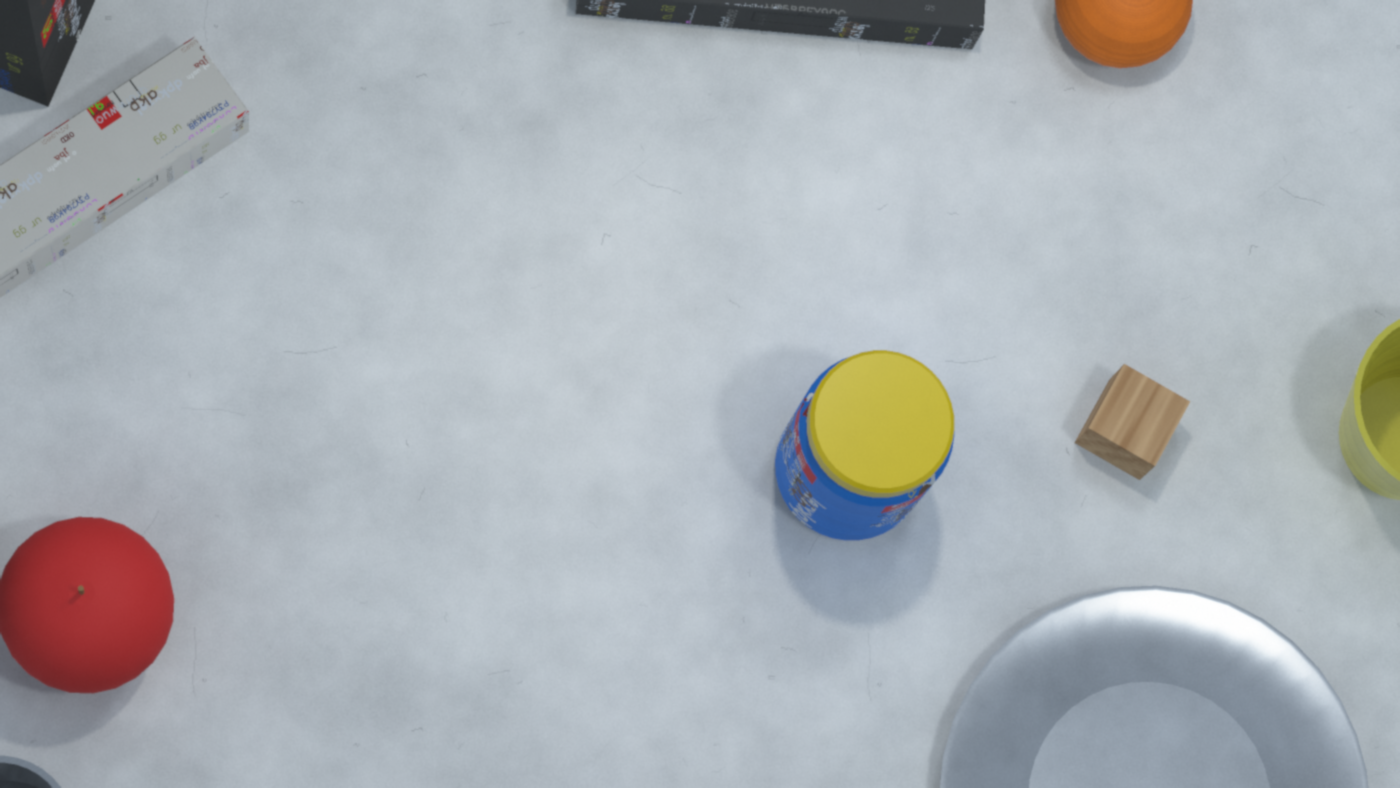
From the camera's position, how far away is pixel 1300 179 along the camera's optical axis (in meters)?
1.978

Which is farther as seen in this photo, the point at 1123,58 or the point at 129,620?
the point at 1123,58

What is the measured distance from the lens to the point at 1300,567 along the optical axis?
6.358 ft

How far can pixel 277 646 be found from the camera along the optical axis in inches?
74.06

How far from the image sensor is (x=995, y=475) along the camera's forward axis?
1.932m

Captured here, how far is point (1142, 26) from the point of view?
6.325ft

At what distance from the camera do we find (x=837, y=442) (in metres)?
1.810

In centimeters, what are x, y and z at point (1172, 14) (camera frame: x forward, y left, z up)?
(193.3, -22.3, 17.9)

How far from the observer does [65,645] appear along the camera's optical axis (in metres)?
1.804

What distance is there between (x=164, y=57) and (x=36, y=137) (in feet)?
0.250

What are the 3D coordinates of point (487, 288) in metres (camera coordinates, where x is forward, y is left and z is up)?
(1.926, 0.100, 0.050)

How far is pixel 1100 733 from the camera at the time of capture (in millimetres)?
1907

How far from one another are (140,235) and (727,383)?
0.284 metres

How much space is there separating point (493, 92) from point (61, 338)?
9.26 inches

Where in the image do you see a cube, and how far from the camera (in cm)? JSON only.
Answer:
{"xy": [1132, 422], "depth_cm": 190.7}

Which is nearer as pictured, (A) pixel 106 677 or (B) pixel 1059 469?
(A) pixel 106 677

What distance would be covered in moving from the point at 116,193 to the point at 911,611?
41.7 centimetres
